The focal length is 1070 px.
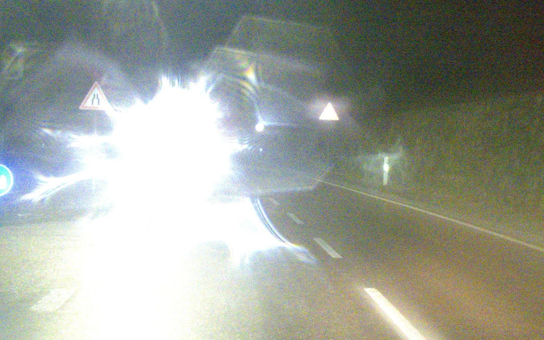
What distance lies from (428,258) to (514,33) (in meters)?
23.3

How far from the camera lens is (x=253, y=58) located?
46.6m

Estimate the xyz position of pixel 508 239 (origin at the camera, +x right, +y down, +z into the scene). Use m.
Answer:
(3.87, 1.13, 17.55)

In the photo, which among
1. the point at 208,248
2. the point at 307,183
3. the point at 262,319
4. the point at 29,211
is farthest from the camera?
the point at 307,183

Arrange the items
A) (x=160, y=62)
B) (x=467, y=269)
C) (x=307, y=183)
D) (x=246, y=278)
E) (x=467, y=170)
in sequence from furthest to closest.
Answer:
(x=307, y=183), (x=160, y=62), (x=467, y=170), (x=467, y=269), (x=246, y=278)

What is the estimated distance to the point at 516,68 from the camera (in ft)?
117

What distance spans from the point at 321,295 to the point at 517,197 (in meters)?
11.8

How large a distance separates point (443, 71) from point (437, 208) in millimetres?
21003

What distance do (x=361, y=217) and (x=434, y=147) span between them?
17.1 m

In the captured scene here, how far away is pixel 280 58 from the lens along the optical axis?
46.6m

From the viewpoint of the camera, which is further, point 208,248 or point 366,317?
point 208,248

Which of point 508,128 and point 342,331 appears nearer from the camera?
point 342,331

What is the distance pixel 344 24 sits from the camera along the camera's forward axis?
46.3 meters

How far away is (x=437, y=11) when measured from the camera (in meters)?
38.8

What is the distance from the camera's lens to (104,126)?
92.4 ft

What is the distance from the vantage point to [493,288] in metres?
11.4

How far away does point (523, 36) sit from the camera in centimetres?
3357

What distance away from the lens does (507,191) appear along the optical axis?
72.7 ft

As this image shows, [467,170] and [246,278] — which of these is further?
[467,170]

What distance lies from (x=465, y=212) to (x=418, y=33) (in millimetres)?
22897

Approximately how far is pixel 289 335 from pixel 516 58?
94.6 ft

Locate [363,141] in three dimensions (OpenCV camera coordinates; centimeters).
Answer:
(401, -121, 4665)

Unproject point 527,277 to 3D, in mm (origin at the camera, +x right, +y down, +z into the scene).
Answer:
(2965, 1237, 12405)
